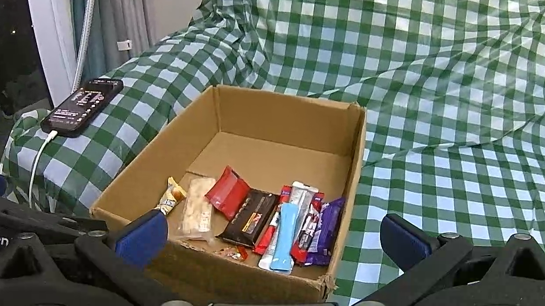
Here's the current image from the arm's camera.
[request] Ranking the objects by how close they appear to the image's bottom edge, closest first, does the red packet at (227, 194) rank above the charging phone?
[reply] Yes.
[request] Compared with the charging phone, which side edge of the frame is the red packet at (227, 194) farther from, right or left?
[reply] Left.
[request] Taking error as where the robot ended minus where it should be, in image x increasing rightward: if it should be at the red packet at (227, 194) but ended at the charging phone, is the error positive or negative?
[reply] Negative.
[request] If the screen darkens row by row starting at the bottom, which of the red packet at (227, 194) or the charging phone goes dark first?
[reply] The red packet.
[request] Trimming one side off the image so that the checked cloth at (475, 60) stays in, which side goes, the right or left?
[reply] Left.
